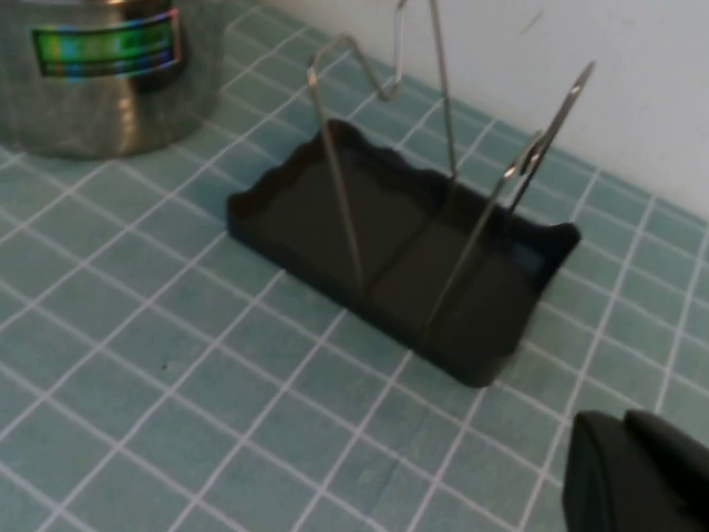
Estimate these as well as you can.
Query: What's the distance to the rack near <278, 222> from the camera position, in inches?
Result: around 17.5 in
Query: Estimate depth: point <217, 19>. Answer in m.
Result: around 0.451 m
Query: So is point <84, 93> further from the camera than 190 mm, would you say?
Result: yep
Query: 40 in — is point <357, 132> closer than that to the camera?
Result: yep
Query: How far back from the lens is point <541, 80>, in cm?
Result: around 53.6 cm
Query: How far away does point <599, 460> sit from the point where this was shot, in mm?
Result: around 98 mm
